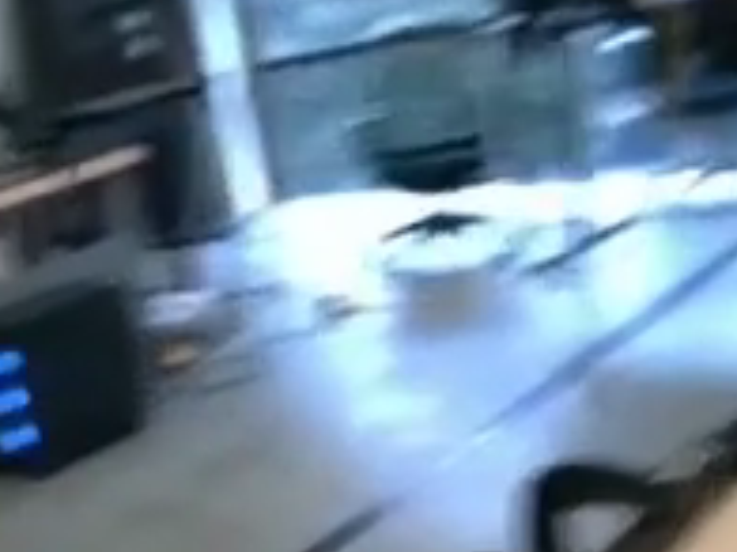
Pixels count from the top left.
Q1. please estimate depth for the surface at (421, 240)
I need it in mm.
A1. ~5481 millimetres

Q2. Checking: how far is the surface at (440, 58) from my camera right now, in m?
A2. ~5.003 metres

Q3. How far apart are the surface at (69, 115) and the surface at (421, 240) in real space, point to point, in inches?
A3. ~66.9 inches

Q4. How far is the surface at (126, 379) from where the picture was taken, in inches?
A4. ~146.0 inches

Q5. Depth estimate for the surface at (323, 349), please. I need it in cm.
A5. ~436.2 centimetres

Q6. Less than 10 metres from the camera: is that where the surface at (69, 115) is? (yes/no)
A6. Yes

